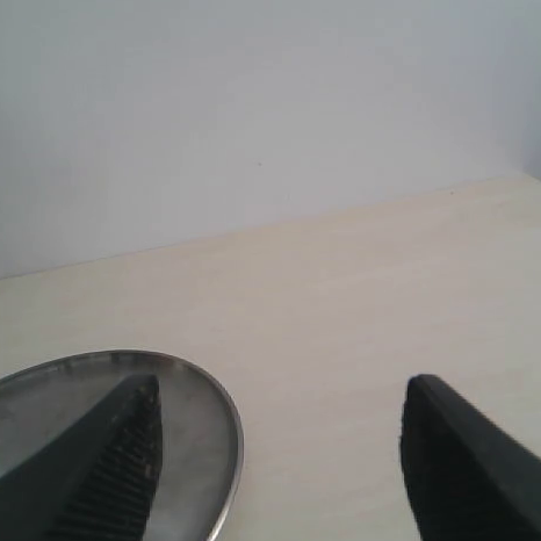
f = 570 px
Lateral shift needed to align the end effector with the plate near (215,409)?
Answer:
left by 4.6 cm
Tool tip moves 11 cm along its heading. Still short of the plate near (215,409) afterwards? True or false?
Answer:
true
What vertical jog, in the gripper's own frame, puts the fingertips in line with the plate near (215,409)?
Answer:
down by 17.6 cm
